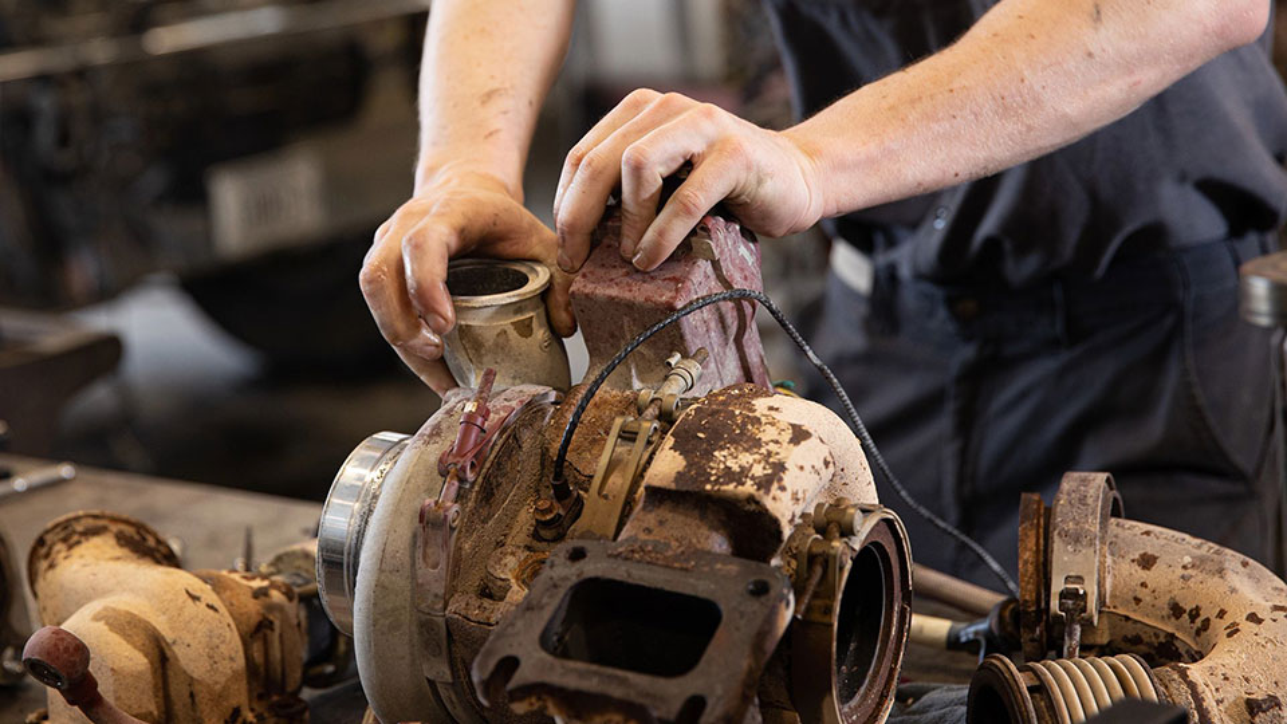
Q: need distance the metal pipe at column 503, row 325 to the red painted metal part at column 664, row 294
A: 0.111 m.
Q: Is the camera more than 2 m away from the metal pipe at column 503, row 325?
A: No.
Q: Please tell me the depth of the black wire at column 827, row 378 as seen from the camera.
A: 1.176 m.
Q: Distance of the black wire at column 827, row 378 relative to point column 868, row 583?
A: 0.130 m.
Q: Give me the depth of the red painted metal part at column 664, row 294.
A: 1.124 m.
